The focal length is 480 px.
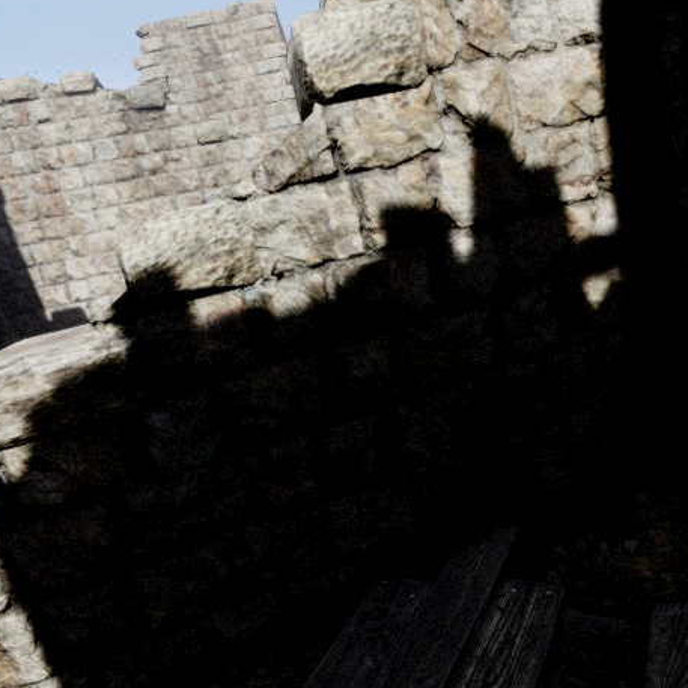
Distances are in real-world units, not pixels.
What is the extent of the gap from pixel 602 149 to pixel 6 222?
12038 millimetres

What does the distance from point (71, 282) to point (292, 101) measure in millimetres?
8693

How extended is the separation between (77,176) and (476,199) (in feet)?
35.3

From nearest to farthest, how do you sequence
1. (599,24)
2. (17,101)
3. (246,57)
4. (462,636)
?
(462,636) < (599,24) < (17,101) < (246,57)

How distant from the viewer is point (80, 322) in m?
11.6

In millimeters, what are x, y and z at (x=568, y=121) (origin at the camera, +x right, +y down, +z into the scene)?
(1431, -1418, 2854)

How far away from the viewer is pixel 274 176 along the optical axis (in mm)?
2683

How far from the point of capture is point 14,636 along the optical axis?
3.01 meters

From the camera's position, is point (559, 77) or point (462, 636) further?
point (559, 77)

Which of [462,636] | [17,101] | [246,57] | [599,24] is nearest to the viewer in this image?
[462,636]

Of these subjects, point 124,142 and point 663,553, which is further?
point 124,142

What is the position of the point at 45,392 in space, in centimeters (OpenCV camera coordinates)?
(-153, 24, 270)

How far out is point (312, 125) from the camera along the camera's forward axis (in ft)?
8.71

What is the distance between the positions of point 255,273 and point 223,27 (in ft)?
51.2

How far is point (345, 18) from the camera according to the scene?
99.6 inches

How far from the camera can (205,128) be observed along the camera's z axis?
36.0 feet

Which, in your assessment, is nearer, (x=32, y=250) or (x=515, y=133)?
(x=515, y=133)

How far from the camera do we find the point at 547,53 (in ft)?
9.02

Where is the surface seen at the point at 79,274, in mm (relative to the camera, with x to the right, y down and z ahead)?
(-5838, -1592, 11331)

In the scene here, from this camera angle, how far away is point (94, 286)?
11.4 metres

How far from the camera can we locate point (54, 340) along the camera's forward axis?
2977 mm

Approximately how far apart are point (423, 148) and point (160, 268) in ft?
5.36

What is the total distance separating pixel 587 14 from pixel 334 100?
1.70 metres
